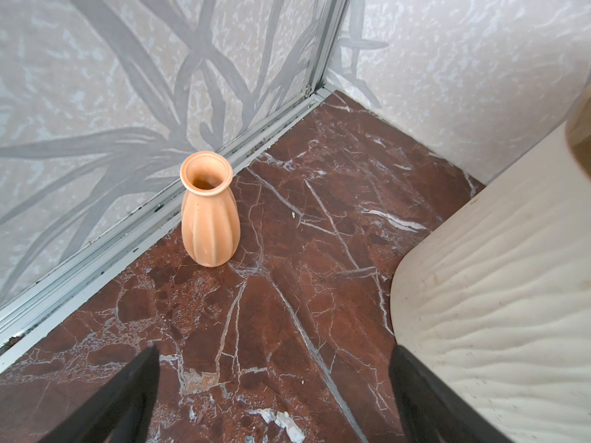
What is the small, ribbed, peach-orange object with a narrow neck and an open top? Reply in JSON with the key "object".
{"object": "vase"}
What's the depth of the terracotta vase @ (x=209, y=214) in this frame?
0.197 m.
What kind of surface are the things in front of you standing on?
They are on a dark reddish-brown, marble-patterned surface with pale veins.
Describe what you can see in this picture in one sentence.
A small peach-orange vase stands near a metal track along a patterned panel, with a large cream-coloured object with a wavy ribbed surface to the right and two dark gripper fingers at the bottom edge.
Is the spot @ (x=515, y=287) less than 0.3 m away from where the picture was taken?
Yes.
